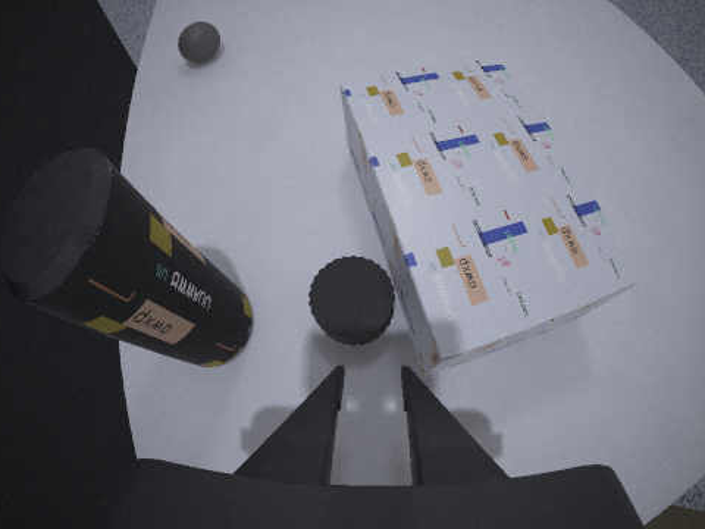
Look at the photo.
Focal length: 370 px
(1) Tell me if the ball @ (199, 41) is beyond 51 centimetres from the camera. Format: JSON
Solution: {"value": false}
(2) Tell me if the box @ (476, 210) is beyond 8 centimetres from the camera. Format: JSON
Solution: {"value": true}
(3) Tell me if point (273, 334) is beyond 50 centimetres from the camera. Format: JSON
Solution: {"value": false}
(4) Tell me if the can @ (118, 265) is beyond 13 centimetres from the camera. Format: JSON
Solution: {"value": false}
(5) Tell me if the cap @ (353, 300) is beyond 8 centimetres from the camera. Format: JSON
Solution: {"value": true}
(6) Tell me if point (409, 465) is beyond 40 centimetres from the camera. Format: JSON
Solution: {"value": false}
